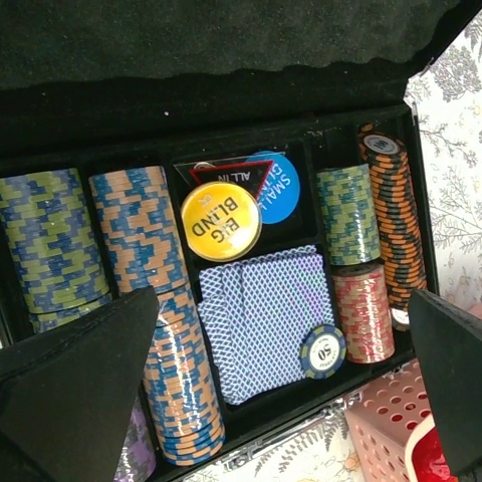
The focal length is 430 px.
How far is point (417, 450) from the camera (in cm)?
33.0
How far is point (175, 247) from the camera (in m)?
0.237
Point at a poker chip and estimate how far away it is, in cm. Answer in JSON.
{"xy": [324, 348], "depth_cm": 31.1}
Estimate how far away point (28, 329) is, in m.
0.211
